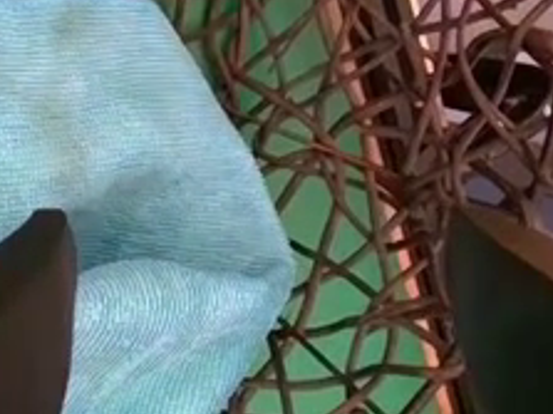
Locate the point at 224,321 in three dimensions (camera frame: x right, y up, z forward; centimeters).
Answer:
(-1.7, -3.4, 25.0)

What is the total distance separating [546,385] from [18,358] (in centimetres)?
5.3

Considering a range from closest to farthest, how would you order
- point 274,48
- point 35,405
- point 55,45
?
point 35,405, point 55,45, point 274,48

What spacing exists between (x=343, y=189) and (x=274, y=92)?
0.055 meters

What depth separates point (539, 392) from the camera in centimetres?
8.9

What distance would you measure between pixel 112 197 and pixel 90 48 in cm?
4.7

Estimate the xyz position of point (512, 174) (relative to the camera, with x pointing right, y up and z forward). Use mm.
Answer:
(75, 11, 272)

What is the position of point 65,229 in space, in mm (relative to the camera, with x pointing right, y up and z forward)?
(-27, -3, 101)

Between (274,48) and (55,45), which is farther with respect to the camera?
(274,48)

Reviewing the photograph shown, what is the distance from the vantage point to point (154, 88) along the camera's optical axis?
254mm

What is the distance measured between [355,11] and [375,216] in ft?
0.293

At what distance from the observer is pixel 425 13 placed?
30.7cm

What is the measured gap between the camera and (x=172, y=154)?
25.4 cm

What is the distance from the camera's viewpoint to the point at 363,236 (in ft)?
1.159

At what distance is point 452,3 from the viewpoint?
0.983 feet

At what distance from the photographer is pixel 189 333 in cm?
24.2

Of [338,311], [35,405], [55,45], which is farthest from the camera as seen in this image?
[338,311]

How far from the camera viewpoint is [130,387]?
236 mm

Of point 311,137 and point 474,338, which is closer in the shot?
point 474,338

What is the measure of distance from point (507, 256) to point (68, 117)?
0.167 m

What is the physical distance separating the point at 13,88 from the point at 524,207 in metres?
0.162

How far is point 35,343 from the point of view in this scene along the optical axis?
8.4 cm

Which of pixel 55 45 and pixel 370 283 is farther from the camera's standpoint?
pixel 370 283
